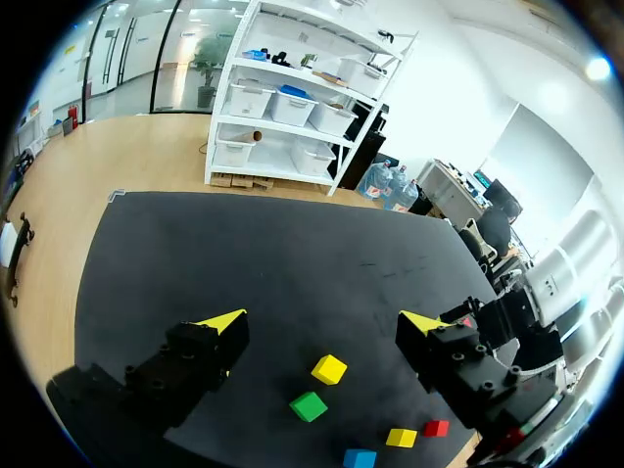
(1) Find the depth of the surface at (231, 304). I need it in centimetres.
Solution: It's about 25.7 centimetres away.
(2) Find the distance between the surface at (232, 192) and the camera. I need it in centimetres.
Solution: The depth is 151.9 centimetres.
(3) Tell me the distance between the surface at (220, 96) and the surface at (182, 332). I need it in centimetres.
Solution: Around 139.7 centimetres.
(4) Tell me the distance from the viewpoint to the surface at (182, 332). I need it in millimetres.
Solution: Its depth is about 62 millimetres.
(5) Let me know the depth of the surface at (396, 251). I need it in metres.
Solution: 0.485 metres.
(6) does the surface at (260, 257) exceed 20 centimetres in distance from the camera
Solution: Yes.
